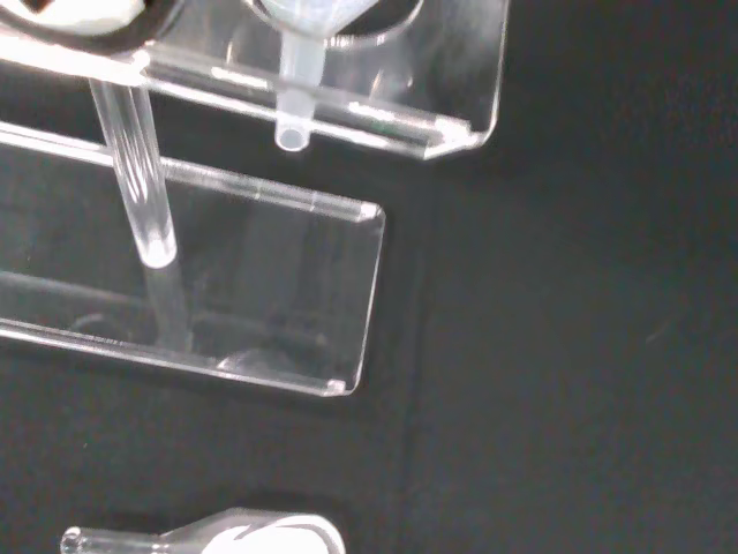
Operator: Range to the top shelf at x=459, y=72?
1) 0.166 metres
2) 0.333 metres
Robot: 1
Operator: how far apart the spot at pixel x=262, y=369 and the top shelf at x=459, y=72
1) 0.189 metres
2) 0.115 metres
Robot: 1
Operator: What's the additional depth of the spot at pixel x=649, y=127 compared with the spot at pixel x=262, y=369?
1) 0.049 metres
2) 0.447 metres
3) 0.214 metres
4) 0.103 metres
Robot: 4
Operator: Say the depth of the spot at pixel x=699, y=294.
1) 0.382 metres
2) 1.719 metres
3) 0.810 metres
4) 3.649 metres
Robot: 1
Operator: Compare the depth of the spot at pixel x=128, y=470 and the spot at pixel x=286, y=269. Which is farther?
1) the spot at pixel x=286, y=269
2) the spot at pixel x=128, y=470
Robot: 1
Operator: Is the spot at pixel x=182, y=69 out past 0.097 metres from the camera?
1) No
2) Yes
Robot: 2
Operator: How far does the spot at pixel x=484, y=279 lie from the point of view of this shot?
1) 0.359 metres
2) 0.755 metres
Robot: 1
